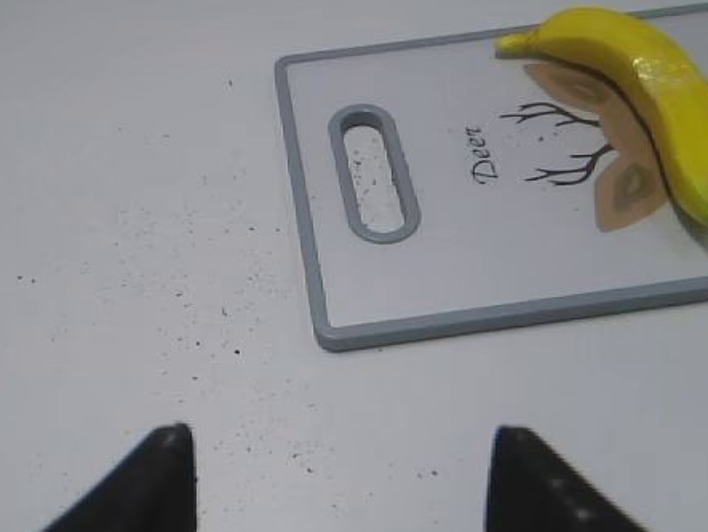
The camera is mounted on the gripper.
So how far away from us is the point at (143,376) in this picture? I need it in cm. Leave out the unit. 37.8
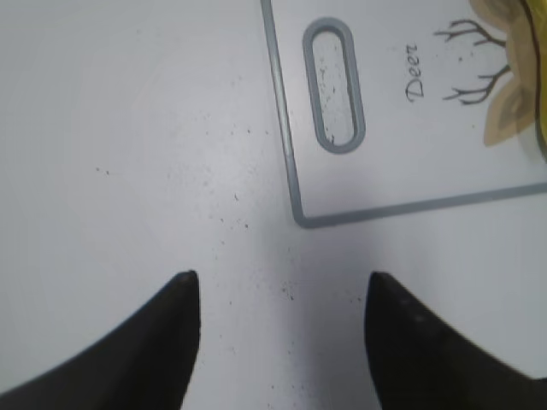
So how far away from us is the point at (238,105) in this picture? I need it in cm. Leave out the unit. 34.3
